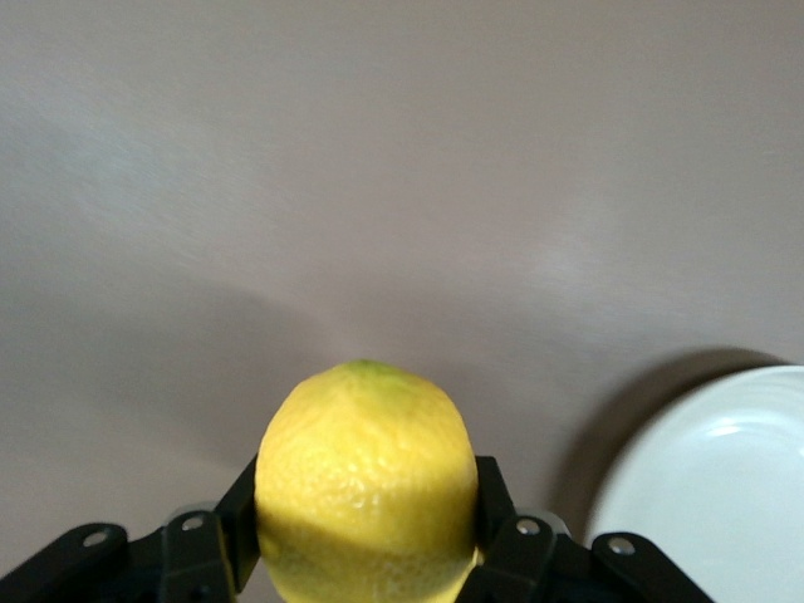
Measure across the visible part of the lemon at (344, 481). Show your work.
Real span ≈ 5.7 cm
Edge pixels: (254, 481), (478, 481)
Span in the image = 478 - 254 = 224 px
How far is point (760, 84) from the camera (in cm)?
24.2
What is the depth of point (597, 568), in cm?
10.5
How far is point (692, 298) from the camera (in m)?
0.250
